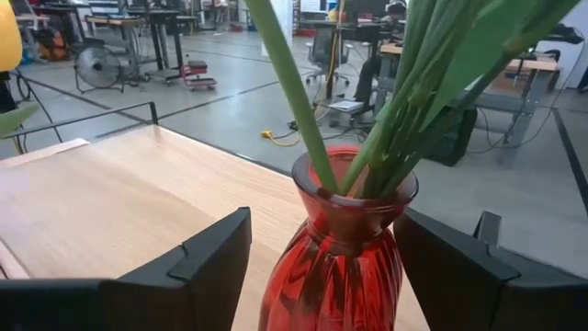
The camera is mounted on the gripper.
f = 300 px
The sideways correction needed to align the end effector with the red vase at pixel (335, 279) is 2 millimetres right.
Relative to where the jaws point in the wrist view, the red vase at pixel (335, 279) is 8 millimetres down.
